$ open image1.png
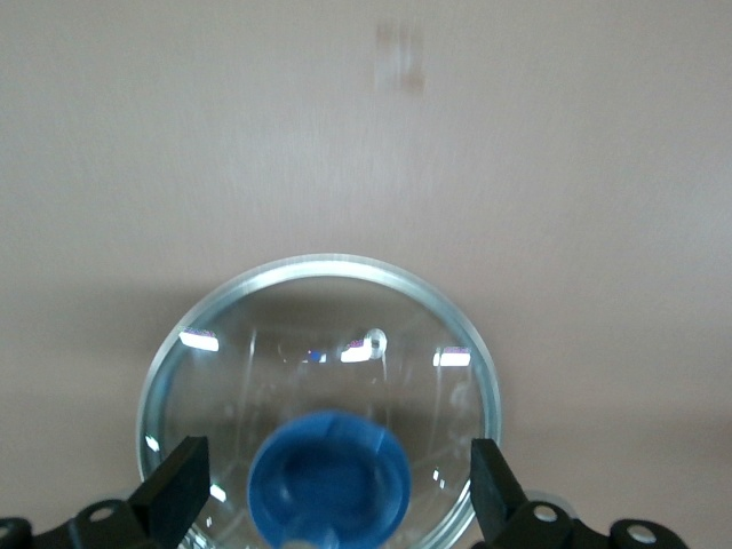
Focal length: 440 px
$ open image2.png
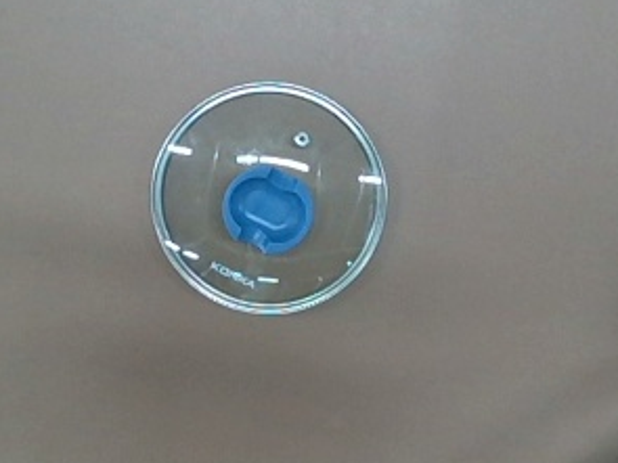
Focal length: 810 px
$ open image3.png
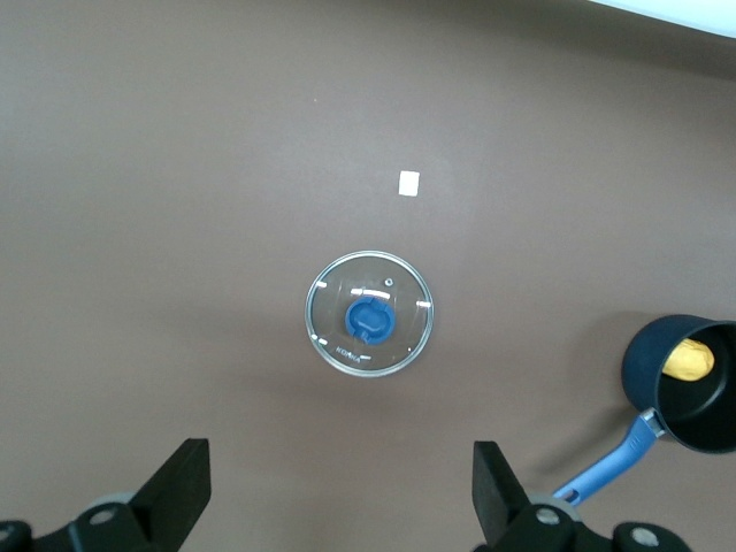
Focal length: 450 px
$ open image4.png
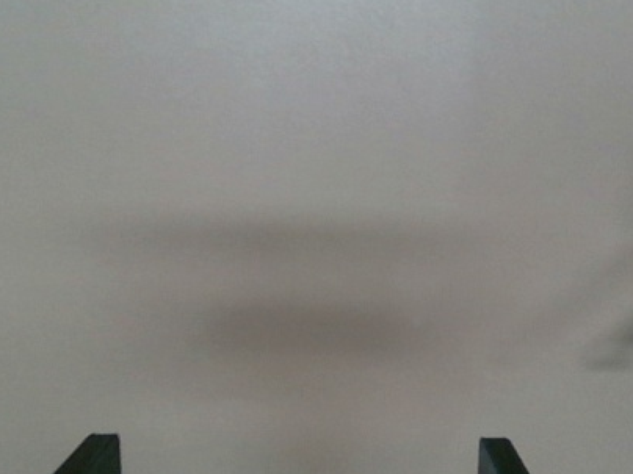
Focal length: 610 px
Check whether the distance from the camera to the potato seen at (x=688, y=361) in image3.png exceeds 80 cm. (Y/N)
N.
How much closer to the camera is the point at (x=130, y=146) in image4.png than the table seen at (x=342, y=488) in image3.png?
9.7 cm.
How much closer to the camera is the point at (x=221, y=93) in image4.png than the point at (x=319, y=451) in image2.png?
12.0 cm.
